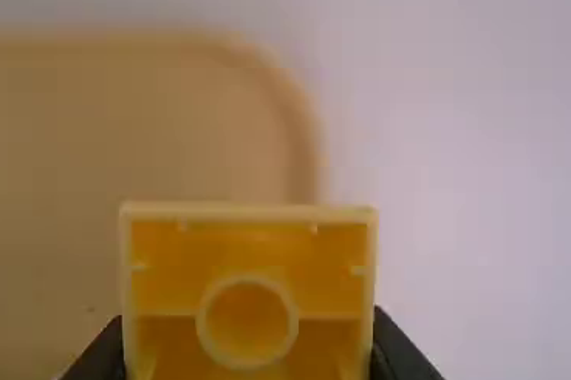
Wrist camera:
**Looking at the wrist feed, should the fingers be moved up or down to point at the yellow block located at [246, 332]?**
up

